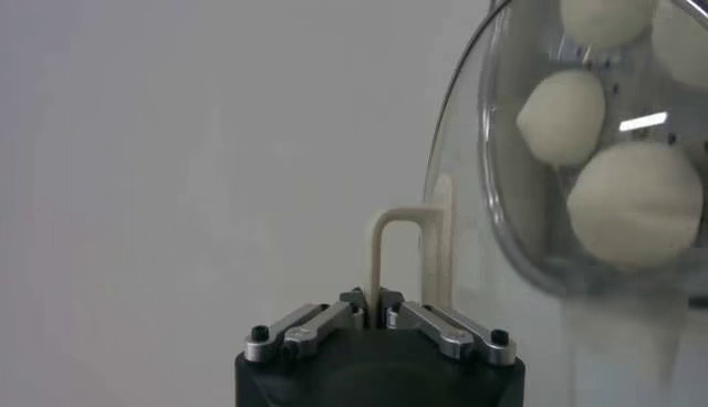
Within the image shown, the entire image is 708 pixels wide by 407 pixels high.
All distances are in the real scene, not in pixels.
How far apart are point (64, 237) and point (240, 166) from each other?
0.309m

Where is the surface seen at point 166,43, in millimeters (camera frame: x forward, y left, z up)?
(576, 302, 258)

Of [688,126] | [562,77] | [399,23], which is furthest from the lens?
[399,23]

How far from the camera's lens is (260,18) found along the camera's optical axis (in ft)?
1.869

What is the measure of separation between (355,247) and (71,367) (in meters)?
0.493

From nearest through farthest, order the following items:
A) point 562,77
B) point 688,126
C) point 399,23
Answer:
point 688,126
point 562,77
point 399,23

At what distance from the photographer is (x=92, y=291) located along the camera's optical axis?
0.578 metres

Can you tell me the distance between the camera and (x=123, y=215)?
1.905 ft

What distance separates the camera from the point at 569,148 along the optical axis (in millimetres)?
274

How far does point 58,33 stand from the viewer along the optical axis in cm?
58.5

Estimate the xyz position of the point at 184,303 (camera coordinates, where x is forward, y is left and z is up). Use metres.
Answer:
(0.572, 0.271, -0.155)

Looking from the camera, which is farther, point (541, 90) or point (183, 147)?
point (183, 147)

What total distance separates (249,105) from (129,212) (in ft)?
0.848

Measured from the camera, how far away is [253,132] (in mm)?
576

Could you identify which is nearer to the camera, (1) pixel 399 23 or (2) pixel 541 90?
(2) pixel 541 90

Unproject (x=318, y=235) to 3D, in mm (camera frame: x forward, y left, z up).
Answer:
(568, 59, -47)

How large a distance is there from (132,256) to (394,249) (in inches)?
16.47

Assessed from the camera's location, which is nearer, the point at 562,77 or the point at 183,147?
the point at 562,77

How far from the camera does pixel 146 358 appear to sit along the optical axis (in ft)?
1.874

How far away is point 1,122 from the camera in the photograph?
0.587 m

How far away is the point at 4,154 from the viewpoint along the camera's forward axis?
0.587m

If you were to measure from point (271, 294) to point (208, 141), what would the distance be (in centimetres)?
26.2

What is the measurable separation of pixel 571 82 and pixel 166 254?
58.1 cm
